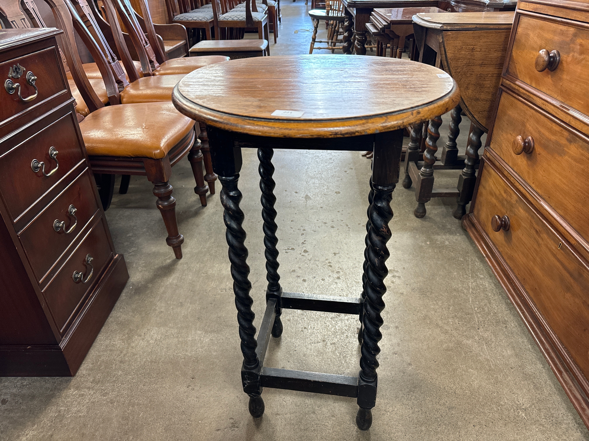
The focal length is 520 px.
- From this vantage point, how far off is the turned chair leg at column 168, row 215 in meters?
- 1.83 metres
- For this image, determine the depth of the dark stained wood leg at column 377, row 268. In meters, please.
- 1.12 metres
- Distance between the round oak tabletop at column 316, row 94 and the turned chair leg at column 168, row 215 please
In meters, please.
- 0.96 metres
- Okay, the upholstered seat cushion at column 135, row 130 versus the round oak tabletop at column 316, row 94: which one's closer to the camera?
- the round oak tabletop
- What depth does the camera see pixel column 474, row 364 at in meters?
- 1.46 metres
